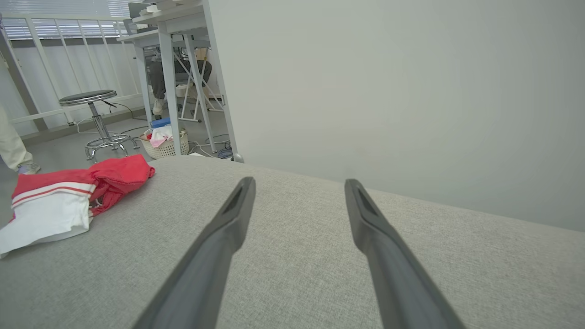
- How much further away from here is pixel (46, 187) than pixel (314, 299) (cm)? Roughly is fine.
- 14 cm
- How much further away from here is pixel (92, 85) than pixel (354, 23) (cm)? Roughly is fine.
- 189 cm
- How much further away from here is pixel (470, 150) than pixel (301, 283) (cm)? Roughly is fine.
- 25 cm
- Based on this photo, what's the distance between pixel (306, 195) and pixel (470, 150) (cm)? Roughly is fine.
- 37 cm
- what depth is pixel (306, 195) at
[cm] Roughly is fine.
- 35 cm
